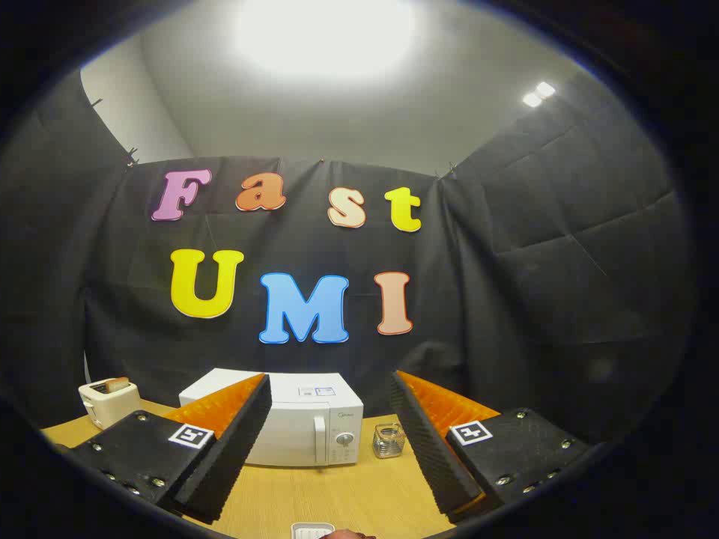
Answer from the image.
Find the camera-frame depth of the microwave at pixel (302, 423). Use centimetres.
Roughly 39.1 centimetres from the viewpoint.
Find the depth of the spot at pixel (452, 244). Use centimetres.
Roughly 108.0 centimetres from the viewpoint.
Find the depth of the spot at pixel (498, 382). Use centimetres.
Roughly 65.3 centimetres from the viewpoint.
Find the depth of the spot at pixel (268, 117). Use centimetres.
Roughly 179.2 centimetres from the viewpoint.
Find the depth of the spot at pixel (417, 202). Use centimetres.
Roughly 119.9 centimetres from the viewpoint.
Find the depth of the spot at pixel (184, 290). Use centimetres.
Roughly 77.0 centimetres from the viewpoint.
